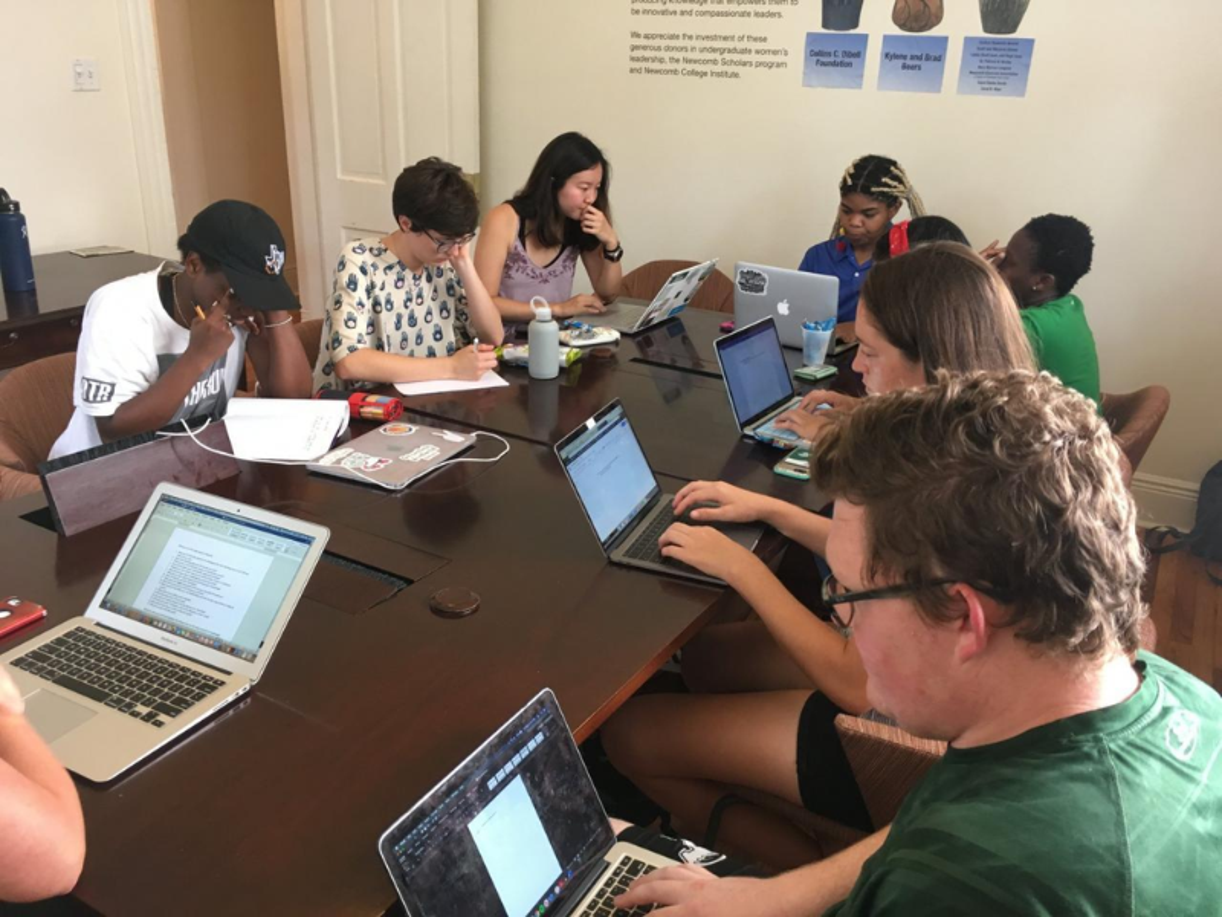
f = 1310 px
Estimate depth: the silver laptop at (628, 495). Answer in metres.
1.951 metres.
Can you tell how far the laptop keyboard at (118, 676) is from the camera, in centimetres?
152.9 centimetres.
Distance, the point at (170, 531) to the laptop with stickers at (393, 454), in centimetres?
55.3 centimetres.
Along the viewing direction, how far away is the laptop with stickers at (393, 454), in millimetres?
2139 millimetres.
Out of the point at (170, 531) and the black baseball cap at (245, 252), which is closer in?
The point at (170, 531).
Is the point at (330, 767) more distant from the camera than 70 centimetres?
Yes.
